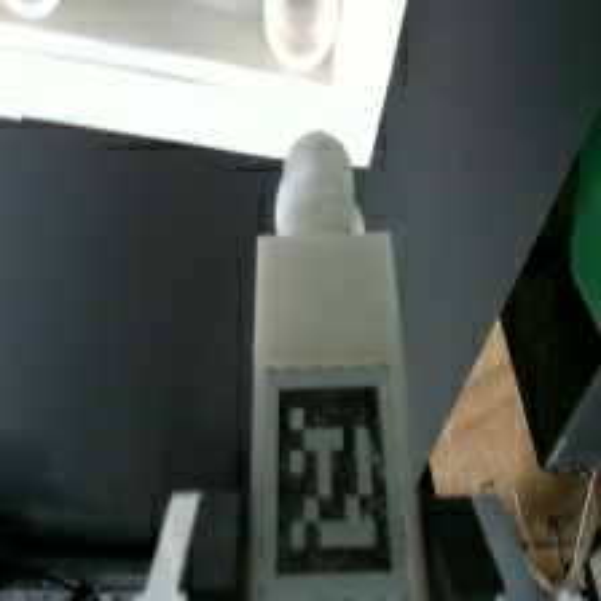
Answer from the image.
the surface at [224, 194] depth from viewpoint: 0.264 m
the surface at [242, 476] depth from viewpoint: 0.422 m
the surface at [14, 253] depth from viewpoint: 0.272 m
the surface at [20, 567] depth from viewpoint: 0.470 m
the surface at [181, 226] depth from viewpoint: 0.273 m
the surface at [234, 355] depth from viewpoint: 0.336 m
